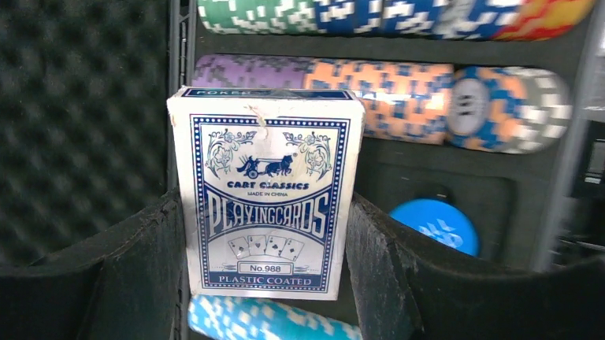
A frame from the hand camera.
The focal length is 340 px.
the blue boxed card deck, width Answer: 6.4 centimetres.
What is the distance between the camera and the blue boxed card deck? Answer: 12.8 centimetres.
